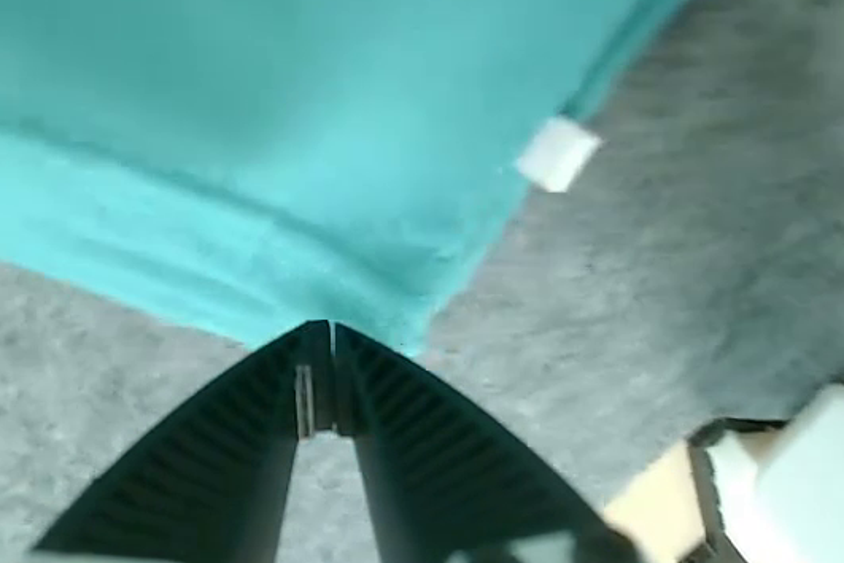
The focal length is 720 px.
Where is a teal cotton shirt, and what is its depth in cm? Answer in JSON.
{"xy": [263, 42], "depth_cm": 14.9}
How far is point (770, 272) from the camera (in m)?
0.181
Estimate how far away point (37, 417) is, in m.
0.192
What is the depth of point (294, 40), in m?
0.149
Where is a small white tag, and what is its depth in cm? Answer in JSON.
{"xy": [560, 150], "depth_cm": 16.5}
